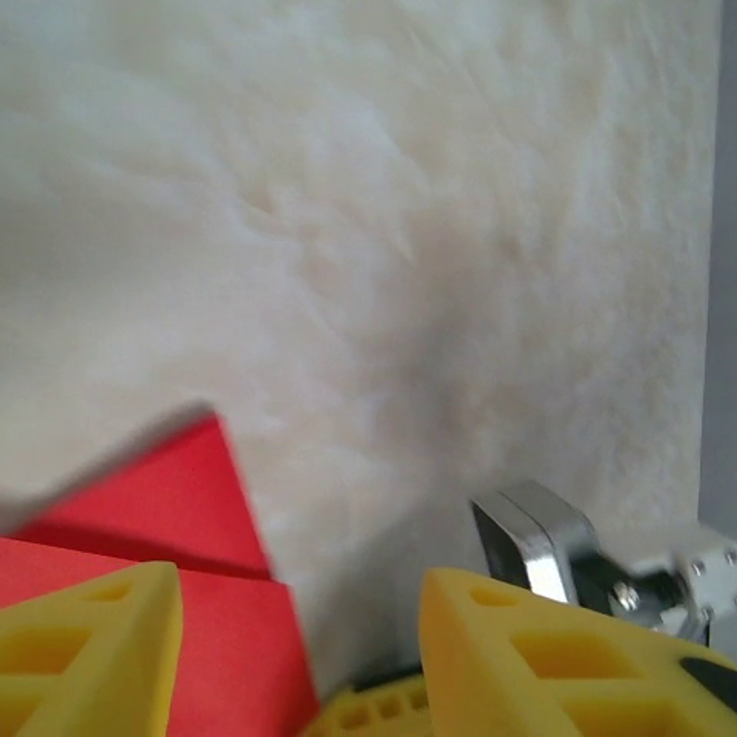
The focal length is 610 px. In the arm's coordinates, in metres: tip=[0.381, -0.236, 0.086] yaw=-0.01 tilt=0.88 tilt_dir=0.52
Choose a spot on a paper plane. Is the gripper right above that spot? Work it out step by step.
Paper plane: at (154, 515)
Where the gripper would land: (90, 507)
Gap right in the picture ≈ 0.017 m
Gap up in the picture ≈ -0.005 m
Picture right, in the arm's axes = (cos(yaw), sin(yaw)) = (cos(-0.01), sin(-0.01)) = (1.000, -0.010)
Picture up, in the arm's axes = (-sin(yaw), cos(yaw)) = (0.010, 1.000)
Move = gap right × picture right + gap up × picture up = 0.017 × (1.000, -0.010) + (-0.005) × (0.010, 1.000) = (0.017, -0.005) m
Target = tip + move = (0.381, -0.236) + (0.017, -0.005) = (0.398, -0.241) m
Distance to move = √(0.017² + (-0.005)²) = 0.018 m
Lined up (within 0.02 m)? 0.018 < 0.02, so yes
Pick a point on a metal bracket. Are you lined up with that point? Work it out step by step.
Metal bracket: at (538, 538)
Where the gripper would land: (90, 507)
Gap right in the picture ≈ 0.104 m
Gap up in the picture ≈ -0.017 m
Picture right, in the arm's axes = (cos(yaw), sin(yaw)) = (cos(-0.01), sin(-0.01)) = (1.000, -0.010)
Picture up, in the arm's axes = (-sin(yaw), cos(yaw)) = (0.010, 1.000)
Move = gap right × picture right + gap up × picture up = 0.104 × (1.000, -0.010) + (-0.017) × (0.010, 1.000) = (0.104, -0.018) m
Target = tip + move = (0.381, -0.236) + (0.104, -0.018) = (0.485, -0.254) m
Distance to move = √(0.104² + (-0.018)²) = 0.106 m
Lined up (within 0.02 m)? 0.106 ≥ 0.02, so no
